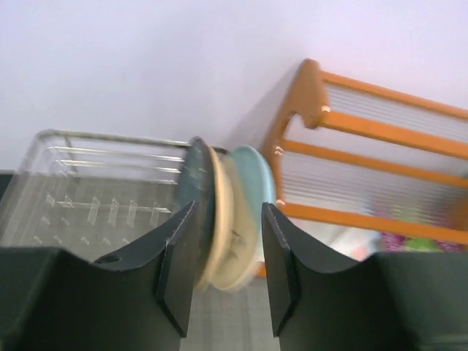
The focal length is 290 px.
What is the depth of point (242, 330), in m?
0.432
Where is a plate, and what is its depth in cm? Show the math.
Position in the image: (247, 171)
Endpoints: (239, 287), (252, 148)
Size in the image = √((252 - 239)² + (287 - 148)²) = 140 px
Real size ≈ 18.3 cm
Depth = focal length · real size / size in the image = 290 · 18.3 / 140 = 37.9 cm
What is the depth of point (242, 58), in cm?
36.6
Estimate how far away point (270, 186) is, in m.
0.349
